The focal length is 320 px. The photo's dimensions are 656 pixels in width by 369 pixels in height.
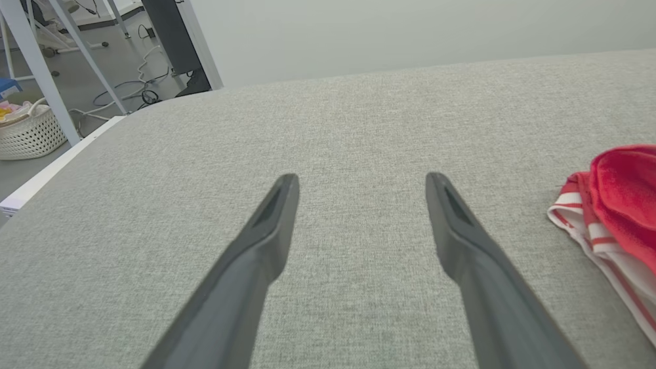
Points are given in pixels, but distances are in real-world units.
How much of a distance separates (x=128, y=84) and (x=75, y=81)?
527 millimetres

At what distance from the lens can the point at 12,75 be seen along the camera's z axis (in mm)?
1932

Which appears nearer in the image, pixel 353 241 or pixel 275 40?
pixel 353 241

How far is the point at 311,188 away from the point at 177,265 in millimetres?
101

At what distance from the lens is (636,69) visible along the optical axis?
0.293 m

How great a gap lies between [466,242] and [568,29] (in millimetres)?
680

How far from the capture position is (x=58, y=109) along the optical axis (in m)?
0.956

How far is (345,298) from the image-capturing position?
6.93 inches

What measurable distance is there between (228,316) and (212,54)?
699 millimetres

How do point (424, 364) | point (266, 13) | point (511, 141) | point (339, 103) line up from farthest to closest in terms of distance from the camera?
point (266, 13) > point (339, 103) > point (511, 141) > point (424, 364)

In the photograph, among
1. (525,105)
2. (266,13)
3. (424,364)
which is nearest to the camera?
(424,364)

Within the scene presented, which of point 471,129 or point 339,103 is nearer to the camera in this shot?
point 471,129

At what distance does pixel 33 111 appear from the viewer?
3.593ft

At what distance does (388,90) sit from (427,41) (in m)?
0.325

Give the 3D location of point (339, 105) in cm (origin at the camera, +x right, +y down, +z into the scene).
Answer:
(1.2, -8.2, 32.3)

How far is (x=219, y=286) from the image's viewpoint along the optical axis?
68 mm

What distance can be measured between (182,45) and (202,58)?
592mm

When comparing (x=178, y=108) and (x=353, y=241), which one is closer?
(x=353, y=241)

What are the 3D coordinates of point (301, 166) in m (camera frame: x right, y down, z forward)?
(-0.021, -0.015, 0.258)

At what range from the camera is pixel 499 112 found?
0.265 metres

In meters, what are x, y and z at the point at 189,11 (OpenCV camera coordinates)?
(-0.264, -0.332, 0.600)

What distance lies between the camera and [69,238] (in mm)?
255

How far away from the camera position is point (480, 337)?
68 millimetres
